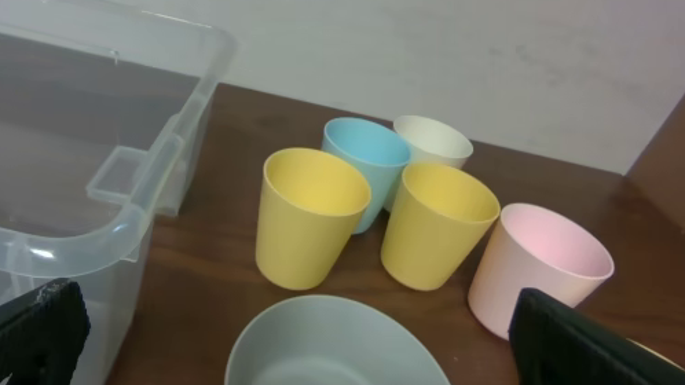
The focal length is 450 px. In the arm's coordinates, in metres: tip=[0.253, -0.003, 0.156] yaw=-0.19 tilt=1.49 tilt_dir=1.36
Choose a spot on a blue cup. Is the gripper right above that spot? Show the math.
Blue cup: pixel (367, 145)
Going straight down, the gripper lands: below the picture
Gap right in the picture ≈ 0.086 m
Gap up in the picture ≈ 0.293 m
Picture right, in the arm's axes = (cos(yaw), sin(yaw)) = (cos(-0.19), sin(-0.19)) = (0.982, -0.189)
Picture up, in the arm's axes = (-sin(yaw), cos(yaw)) = (0.189, 0.982)
Move = gap right × picture right + gap up × picture up = 0.086 × (0.982, -0.189) + 0.293 × (0.189, 0.982) = (0.140, 0.271) m
Goal = tip + move = (0.253, -0.003) + (0.140, 0.271) = (0.393, 0.268) m
Length of the move = √(0.140² + 0.271²) = 0.305 m
Lined up (within 0.02 m)? 0.305 ≥ 0.02, so no
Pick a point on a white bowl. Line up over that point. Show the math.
White bowl: pixel (325, 354)
Going straight down, the gripper lands: below the picture
Gap right in the picture ≈ 0.050 m
Gap up in the picture ≈ 0.118 m
Picture right, in the arm's axes = (cos(yaw), sin(yaw)) = (cos(-0.19), sin(-0.19)) = (0.982, -0.189)
Picture up, in the arm's axes = (-sin(yaw), cos(yaw)) = (0.189, 0.982)
Move = gap right × picture right + gap up × picture up = 0.050 × (0.982, -0.189) + 0.118 × (0.189, 0.982) = (0.071, 0.106) m
Goal = tip + move = (0.253, -0.003) + (0.071, 0.106) = (0.324, 0.103) m
Length of the move = √(0.071² + 0.106²) = 0.128 m
Lined up before moving (within 0.02 m)? 0.128 ≥ 0.02, so no
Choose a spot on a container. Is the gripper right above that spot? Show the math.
Container: pixel (35, 87)
Going straight down, the gripper lands: below the picture
Gap right in the picture ≈ -0.199 m
Gap up in the picture ≈ 0.281 m
Picture right, in the arm's axes = (cos(yaw), sin(yaw)) = (cos(-0.19), sin(-0.19)) = (0.982, -0.189)
Picture up, in the arm's axes = (-sin(yaw), cos(yaw)) = (0.189, 0.982)
Move = gap right × picture right + gap up × picture up = -0.199 × (0.982, -0.189) + 0.281 × (0.189, 0.982) = (-0.142, 0.314) m
Goal = tip + move = (0.253, -0.003) + (-0.142, 0.314) = (0.111, 0.311) m
Length of the move = √((-0.142)² + 0.314²) = 0.345 m
Lined up (within 0.02 m)? 0.345 ≥ 0.02, so no
